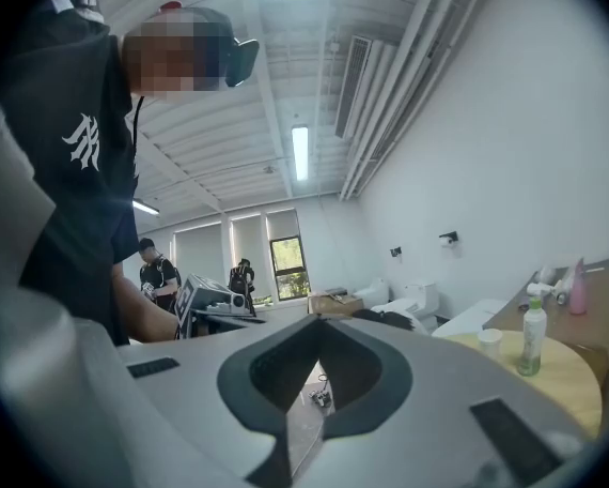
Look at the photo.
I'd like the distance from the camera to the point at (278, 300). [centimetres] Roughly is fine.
313 centimetres.
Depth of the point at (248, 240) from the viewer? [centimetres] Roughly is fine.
334 centimetres.
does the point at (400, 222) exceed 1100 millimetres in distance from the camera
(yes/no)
Yes.
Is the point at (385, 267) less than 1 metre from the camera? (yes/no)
No.
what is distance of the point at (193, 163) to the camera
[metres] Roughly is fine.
1.86 metres.
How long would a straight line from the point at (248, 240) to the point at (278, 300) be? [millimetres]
1360 millimetres.
